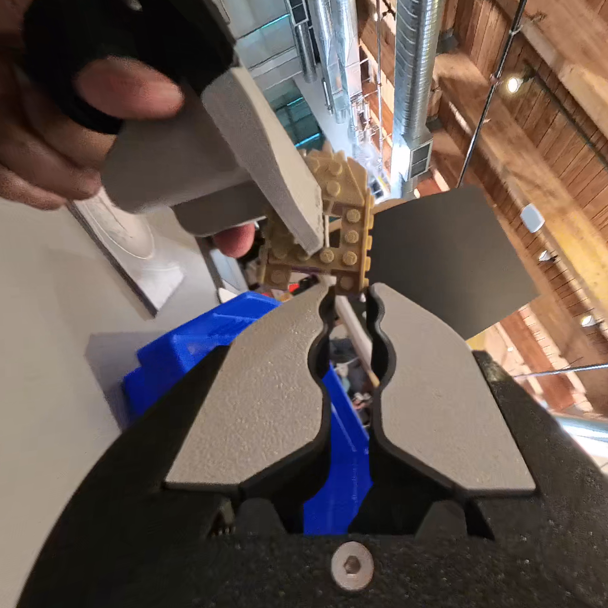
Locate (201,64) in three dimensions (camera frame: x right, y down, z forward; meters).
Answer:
(-0.027, -0.066, 0.108)

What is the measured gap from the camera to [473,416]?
0.072 m

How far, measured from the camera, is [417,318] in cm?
10.4

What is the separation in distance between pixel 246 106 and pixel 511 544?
0.119 meters

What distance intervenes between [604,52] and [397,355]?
10.929ft

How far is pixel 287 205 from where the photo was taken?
11.7cm

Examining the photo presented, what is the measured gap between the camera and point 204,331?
267mm

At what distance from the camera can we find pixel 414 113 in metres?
3.919

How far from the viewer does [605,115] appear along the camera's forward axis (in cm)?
215.5

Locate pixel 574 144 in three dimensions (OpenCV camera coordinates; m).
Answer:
(2.400, -1.408, 2.948)

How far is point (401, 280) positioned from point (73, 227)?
0.498 meters

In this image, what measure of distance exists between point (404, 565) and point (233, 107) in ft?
0.377

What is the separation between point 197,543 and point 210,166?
0.100 meters

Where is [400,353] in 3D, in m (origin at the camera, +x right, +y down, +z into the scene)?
(0.026, 0.013, 0.091)

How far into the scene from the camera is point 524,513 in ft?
0.182

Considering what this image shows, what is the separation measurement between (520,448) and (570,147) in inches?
159.22

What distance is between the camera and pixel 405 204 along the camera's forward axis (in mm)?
700

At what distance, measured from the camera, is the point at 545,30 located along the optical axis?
232.3cm
